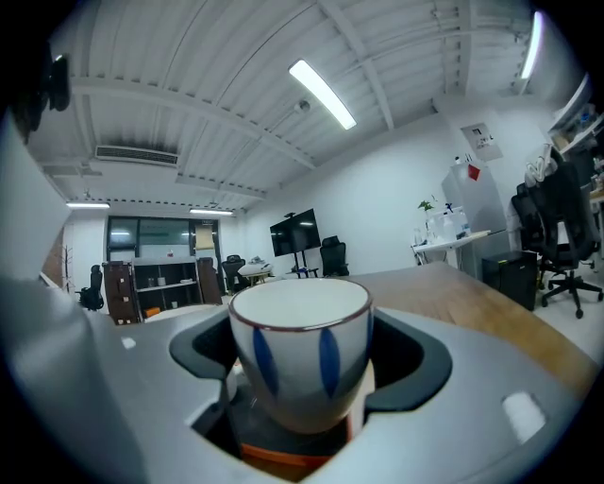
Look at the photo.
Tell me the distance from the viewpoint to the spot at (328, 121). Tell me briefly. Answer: Along the camera's viewing axis, the spot at (328, 121) is 1.95 metres out.
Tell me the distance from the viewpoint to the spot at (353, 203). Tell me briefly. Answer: Along the camera's viewing axis, the spot at (353, 203) is 2.51 metres out.
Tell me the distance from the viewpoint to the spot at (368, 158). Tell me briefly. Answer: Along the camera's viewing axis, the spot at (368, 158) is 2.30 metres out.
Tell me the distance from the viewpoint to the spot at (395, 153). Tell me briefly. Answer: Along the camera's viewing axis, the spot at (395, 153) is 1.98 metres out.
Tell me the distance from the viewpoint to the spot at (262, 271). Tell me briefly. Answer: Along the camera's viewing axis, the spot at (262, 271) is 2.67 metres out.
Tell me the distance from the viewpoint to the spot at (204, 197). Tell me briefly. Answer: Along the camera's viewing axis, the spot at (204, 197) is 3.41 metres out.
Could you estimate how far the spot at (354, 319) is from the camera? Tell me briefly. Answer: Along the camera's viewing axis, the spot at (354, 319) is 0.07 metres out.
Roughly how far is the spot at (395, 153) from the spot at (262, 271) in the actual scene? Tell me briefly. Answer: The spot at (395, 153) and the spot at (262, 271) sit about 3.25 metres from each other.
